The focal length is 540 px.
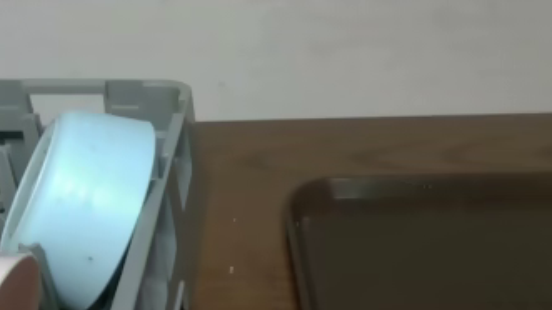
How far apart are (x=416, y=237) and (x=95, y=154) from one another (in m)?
0.25

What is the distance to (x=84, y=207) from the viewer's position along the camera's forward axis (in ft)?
0.86

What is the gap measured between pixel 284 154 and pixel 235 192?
8.7 cm

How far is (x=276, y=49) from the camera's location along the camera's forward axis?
0.59m

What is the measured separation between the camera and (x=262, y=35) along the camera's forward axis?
0.58 meters

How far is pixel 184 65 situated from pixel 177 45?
0.87 inches

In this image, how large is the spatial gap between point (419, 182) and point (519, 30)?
250 millimetres

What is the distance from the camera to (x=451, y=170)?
517 mm

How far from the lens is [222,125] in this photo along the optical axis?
0.61 metres

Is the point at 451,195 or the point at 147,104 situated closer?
the point at 147,104

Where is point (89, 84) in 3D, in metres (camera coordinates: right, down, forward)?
(-0.146, -0.055, 0.430)

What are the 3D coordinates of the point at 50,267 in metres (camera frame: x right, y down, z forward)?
(-0.111, 0.056, 0.263)

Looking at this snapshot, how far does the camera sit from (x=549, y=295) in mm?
358

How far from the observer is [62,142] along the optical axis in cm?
27.5

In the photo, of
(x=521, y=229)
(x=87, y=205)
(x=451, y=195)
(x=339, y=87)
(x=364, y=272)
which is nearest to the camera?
(x=87, y=205)

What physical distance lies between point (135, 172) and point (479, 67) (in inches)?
18.35

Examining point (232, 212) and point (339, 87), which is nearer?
point (232, 212)

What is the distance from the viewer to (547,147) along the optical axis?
569mm

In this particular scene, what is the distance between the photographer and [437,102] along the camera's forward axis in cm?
63.4

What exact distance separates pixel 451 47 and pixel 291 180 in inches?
9.91

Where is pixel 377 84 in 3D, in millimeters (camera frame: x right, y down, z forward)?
(114, -78, 618)

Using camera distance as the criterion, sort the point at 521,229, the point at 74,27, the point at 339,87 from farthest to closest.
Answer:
the point at 339,87, the point at 74,27, the point at 521,229

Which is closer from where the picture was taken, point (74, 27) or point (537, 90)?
point (74, 27)
